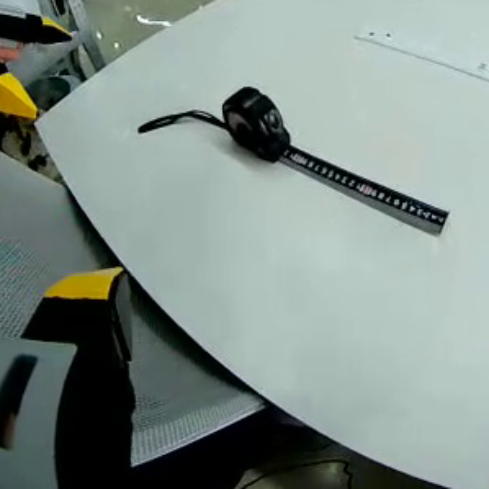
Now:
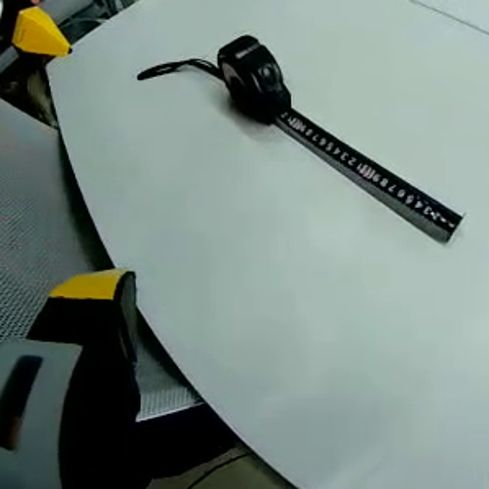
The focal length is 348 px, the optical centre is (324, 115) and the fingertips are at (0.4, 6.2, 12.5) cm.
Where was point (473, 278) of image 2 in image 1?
[465, 260]
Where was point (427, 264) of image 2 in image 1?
[422, 258]
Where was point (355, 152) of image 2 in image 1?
[353, 175]
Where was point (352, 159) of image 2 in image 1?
[351, 181]
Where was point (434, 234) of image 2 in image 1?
[427, 229]
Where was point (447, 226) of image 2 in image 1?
[437, 221]
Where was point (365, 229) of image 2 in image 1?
[366, 237]
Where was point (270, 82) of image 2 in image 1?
[274, 126]
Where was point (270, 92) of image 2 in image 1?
[274, 134]
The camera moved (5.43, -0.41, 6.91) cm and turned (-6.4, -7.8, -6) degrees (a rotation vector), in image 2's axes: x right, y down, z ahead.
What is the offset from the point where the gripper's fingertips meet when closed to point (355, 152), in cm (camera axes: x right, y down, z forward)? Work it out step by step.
Match in image 1: (353, 175)
Lens distortion: small
With the camera's turn undone = (353, 175) rotated by (6.4, 7.8, 6) degrees = (396, 142)
Shift in x = 396 − 355 = 41 px
Pixels from centre = 396 − 324 = 72 px
Depth = (focal length × move right − pixels from centre × move ahead) / shift = (348 × 5.43 − 72 × 6.91) / 41 = (1889.64 − 497.52) / 41 = 1392.12 / 41 = 34.0 cm
Right of the camera = (x − centre x) × depth / focal length = (355 − 324) × 34.0 / 348 = 3.0 cm
Down from the camera = (y − centre y) × depth / focal length = (152 − 115) × 34.0 / 348 = 3.6 cm
From the fingertips = (right, down, depth) − fingertips = (3.0, 3.6, 34.0) − (0.4, 6.2, 12.5) = (2.6, -2.6, 21.5) cm
If I closed now, would that point be between the fingertips? no
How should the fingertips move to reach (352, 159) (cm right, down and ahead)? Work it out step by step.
Match in image 1: (351, 181)
Lens distortion: small
With the camera's turn undone = (351, 181) rotated by (6.4, 7.8, 6) degrees = (394, 147)
Shift in x = 394 − 352 = 42 px
Pixels from centre = 394 − 324 = 70 px
Depth = (focal length × move right − pixels from centre × move ahead) / shift = (348 × 5.43 − 70 × 6.91) / 42 = (1889.64 − 483.7) / 42 = 1405.94 / 42 = 33.5 cm
Right of the camera = (x − centre x) × depth / focal length = (352 − 324) × 33.5 / 348 = 2.7 cm
Down from the camera = (y − centre y) × depth / focal length = (159 − 115) × 33.5 / 348 = 4.2 cm
From the fingertips = (right, down, depth) − fingertips = (2.7, 4.2, 33.5) − (0.4, 6.2, 12.5) = (2.3, -2.0, 21.0) cm
If I closed now, would that point be between the fingertips? no
